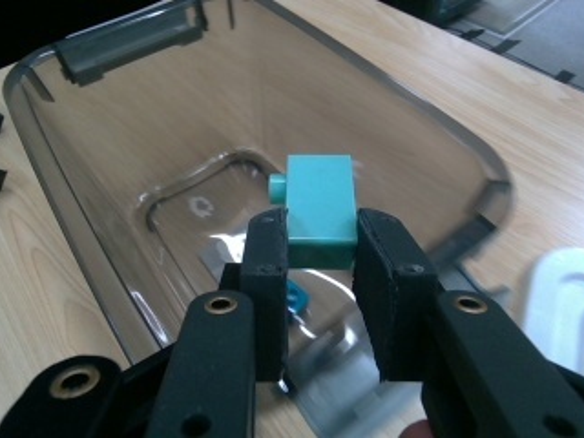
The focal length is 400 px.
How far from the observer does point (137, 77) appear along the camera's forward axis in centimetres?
27.1

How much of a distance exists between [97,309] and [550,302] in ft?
0.983

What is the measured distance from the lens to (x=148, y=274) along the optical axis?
28.4 cm

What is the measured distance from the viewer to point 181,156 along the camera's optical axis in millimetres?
338

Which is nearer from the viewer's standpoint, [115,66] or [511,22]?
[115,66]

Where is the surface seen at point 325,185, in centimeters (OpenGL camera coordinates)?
(1.1, 1.1, -12.8)

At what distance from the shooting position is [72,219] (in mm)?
154

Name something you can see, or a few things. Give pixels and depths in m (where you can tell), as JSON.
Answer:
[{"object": "clear plastic bin", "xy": [86, 183]}, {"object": "teal brick", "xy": [320, 210], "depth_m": 0.117}]

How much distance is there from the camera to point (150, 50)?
0.872ft

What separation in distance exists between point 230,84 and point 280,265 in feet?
0.877

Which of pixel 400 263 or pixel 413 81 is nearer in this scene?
pixel 400 263

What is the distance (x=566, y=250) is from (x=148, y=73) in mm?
314

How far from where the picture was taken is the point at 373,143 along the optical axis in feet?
0.788

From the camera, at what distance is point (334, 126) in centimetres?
26.5

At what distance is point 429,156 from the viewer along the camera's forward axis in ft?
0.668

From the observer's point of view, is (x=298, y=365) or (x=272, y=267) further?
(x=298, y=365)

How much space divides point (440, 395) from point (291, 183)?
0.078 metres

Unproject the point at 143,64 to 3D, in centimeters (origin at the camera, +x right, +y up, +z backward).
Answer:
(-10.1, 10.5, -26.8)
